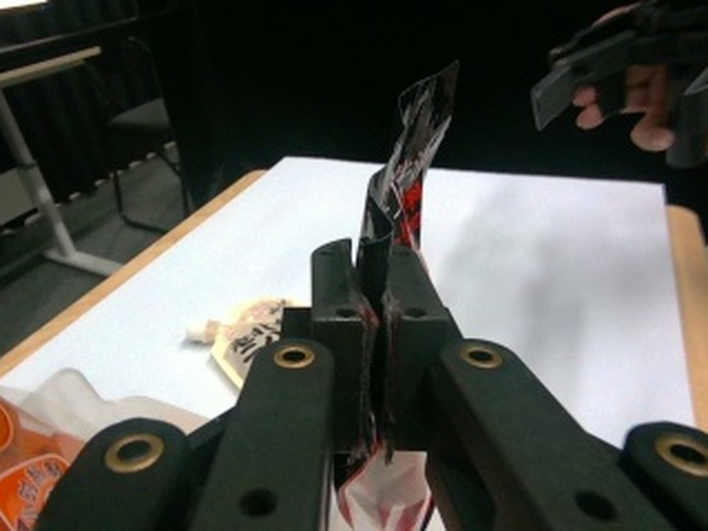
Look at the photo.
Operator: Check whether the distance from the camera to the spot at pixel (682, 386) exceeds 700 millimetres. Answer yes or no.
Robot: No.
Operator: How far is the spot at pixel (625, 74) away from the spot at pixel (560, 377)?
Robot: Somewhere around 213 millimetres.
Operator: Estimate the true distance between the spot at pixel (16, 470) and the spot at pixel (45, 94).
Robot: Somewhere around 2393 millimetres.
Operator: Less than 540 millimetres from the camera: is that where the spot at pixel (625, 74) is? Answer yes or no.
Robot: Yes.
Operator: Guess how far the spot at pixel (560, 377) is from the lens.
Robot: The camera is 356 millimetres from the spot at pixel (560, 377).
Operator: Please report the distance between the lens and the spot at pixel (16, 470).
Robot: The spot at pixel (16, 470) sits about 181 millimetres away.
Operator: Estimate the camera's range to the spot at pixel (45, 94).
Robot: Somewhere near 2036 millimetres.
